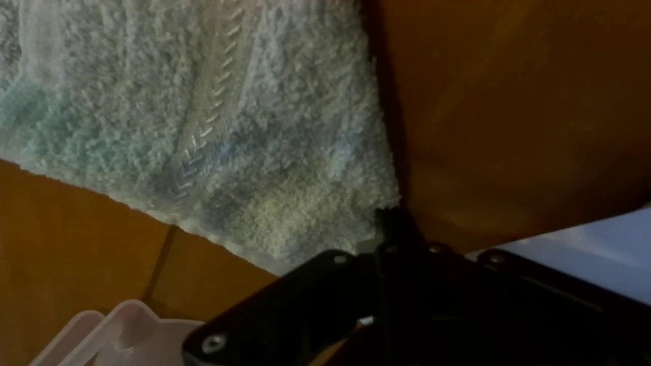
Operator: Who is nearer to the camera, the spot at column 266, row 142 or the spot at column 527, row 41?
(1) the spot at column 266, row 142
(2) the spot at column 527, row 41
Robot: 2
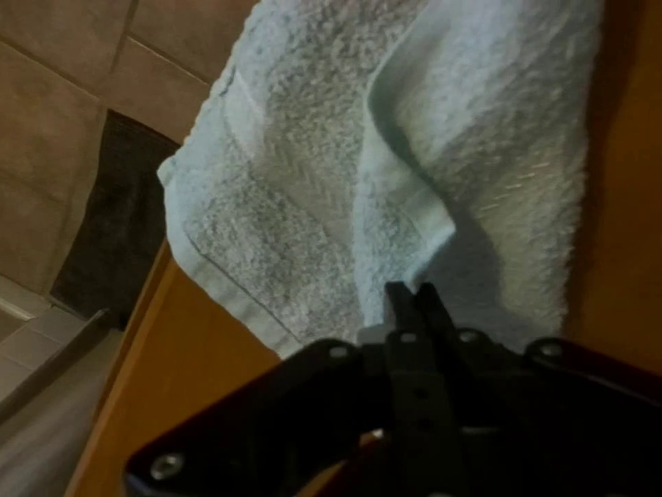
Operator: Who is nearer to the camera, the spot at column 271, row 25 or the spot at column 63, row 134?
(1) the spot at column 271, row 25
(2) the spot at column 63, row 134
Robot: 1
